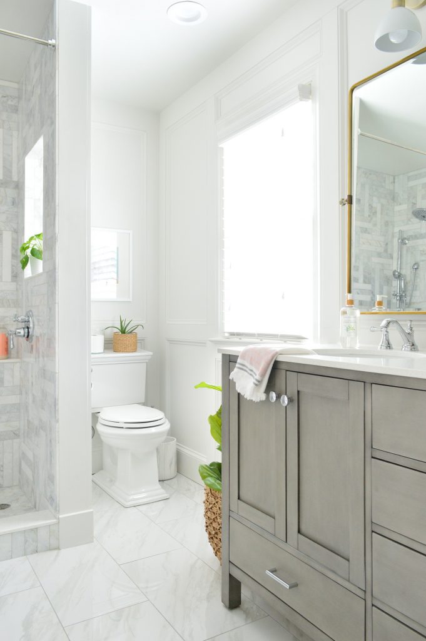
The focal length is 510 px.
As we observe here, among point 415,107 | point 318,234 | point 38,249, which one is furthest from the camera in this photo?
point 38,249

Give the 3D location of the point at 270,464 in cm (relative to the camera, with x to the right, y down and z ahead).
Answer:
(18, 45, 157)

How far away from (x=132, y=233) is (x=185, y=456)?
1.58m

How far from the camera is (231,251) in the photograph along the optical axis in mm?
2883

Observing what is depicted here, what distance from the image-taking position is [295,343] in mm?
2381

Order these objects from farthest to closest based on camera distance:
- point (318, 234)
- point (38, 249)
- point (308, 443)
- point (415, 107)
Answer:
point (38, 249), point (318, 234), point (415, 107), point (308, 443)

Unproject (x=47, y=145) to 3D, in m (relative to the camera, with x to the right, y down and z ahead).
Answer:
(-0.82, -0.86, 2.49)

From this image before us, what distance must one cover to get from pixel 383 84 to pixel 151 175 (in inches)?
82.3

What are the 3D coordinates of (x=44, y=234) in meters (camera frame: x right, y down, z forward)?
(-0.86, -0.44, 2.56)

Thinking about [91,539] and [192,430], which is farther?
[192,430]

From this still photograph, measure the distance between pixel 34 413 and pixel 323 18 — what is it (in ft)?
7.85

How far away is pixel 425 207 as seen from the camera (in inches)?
68.4

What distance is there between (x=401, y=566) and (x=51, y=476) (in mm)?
1707

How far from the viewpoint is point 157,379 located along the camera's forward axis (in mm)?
3654

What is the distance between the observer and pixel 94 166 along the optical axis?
11.3 feet

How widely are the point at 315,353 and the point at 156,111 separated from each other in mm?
2696

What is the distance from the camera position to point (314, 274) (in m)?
2.26

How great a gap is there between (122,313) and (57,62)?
168cm

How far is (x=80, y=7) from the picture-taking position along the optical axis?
2322mm

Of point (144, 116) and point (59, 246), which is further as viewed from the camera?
point (144, 116)

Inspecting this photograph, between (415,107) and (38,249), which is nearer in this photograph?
(415,107)

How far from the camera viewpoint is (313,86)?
226cm

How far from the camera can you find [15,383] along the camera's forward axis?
10.3 feet
